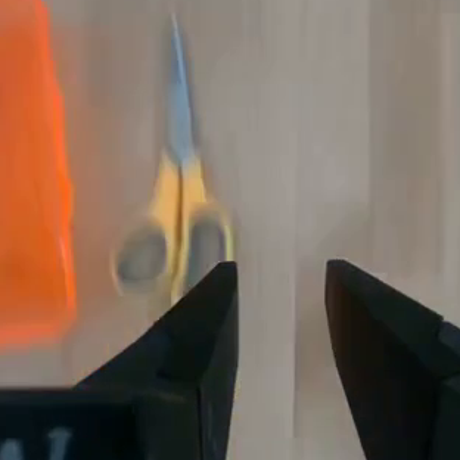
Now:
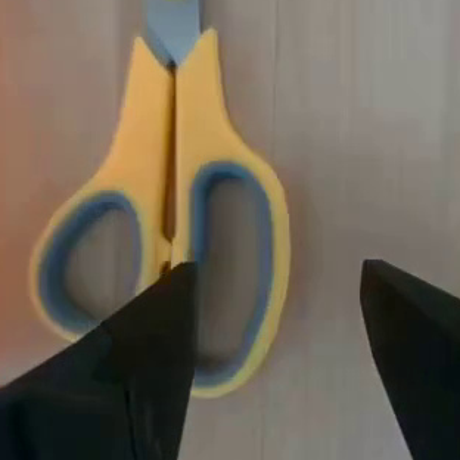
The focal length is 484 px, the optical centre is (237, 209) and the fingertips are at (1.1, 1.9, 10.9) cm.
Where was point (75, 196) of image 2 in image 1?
[134, 222]
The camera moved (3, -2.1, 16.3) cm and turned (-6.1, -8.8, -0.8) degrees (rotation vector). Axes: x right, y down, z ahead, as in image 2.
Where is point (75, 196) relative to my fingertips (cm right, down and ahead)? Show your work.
Same point in image 1: (134, 222)
Lens distortion: small
Without the rotation = (134, 222) rotated by (6.1, 8.8, 0.8) degrees = (210, 170)
Parallax in x = 210 - 75 = 135 px
Pixels from centre = 210 - 237 = -27 px
Depth = (focal length × move right - pixels from centre × move ahead) / parallax = (484 × 3 - (-27) × 16.3) / 135 = (1452 - (-440.1)) / 135 = 1892.1 / 135 = 14.0 cm
Right of the camera = (x - centre x) × depth / focal length = (75 - 237) × 14.0 / 484 = -4.7 cm
Down from the camera = (y - centre y) × depth / focal length = (196 - 209) × 14.0 / 484 = -0.4 cm
Offset = (right, down, depth) - fingertips = (-4.7, -0.4, 14.0) - (1.1, 1.9, 10.9) = (-5.8, -2.3, 3.1) cm
Between the fingers? no
